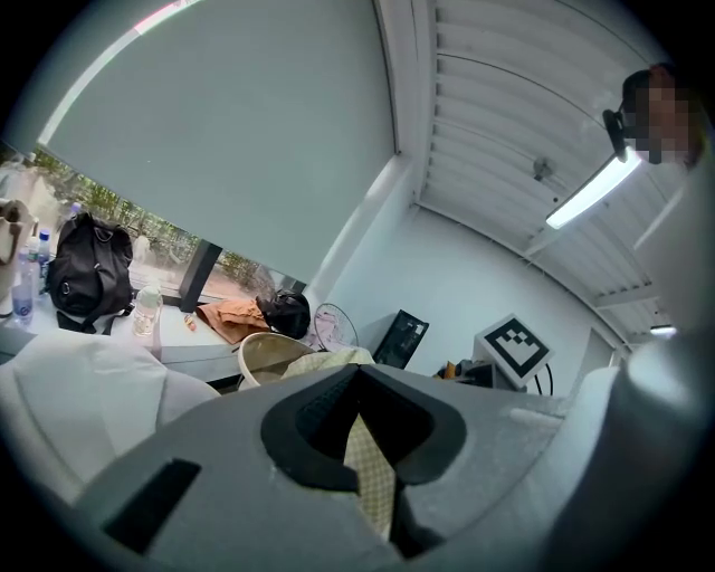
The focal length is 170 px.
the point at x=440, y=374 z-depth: 1.99 m
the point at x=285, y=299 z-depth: 1.17 m
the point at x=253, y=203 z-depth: 0.71 m
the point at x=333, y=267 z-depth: 1.55 m
